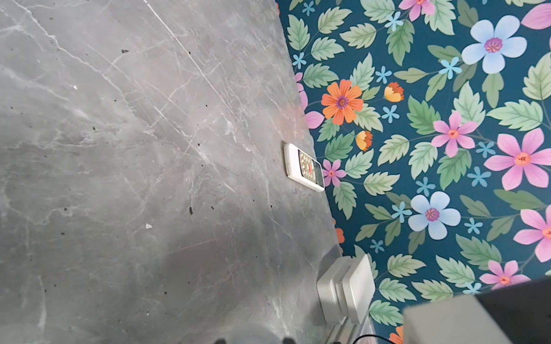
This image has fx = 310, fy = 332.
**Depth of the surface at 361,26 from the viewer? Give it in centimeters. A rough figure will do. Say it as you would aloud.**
sixty-six centimetres

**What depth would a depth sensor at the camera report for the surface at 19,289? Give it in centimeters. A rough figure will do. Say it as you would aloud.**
sixteen centimetres

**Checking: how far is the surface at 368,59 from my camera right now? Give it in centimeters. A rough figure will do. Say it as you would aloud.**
sixty-six centimetres

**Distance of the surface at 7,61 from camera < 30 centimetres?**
yep

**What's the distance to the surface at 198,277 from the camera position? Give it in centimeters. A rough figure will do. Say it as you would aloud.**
twenty-eight centimetres

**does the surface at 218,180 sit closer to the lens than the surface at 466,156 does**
yep

